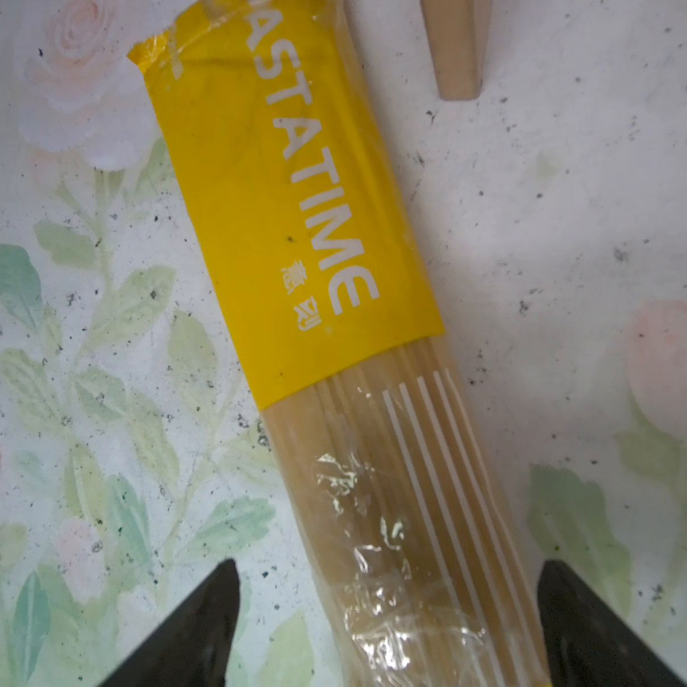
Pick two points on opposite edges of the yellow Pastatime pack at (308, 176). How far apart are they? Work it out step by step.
Physical size: about 7.8 cm
Edges: (191, 219), (385, 149)
Apparent size = sqrt((385 - 191)^2 + (219 - 149)^2) = 206 px
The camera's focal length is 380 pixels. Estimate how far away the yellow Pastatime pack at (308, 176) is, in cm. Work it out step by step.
Depth = focal length * physical size / apparent size = 380 * 7.8 / 206 = 14.4 cm
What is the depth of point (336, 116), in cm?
13.2
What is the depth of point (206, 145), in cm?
14.2
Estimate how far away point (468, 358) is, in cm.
14.4
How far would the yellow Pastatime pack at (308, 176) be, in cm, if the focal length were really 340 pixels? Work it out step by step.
Depth = focal length * physical size / apparent size = 340 * 7.8 / 206 = 12.9 cm
